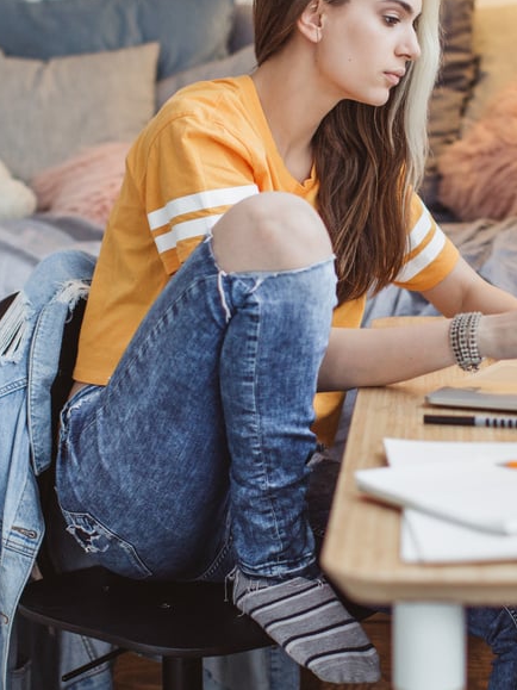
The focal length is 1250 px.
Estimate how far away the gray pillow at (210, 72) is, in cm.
268.6
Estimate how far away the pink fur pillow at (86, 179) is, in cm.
254.7
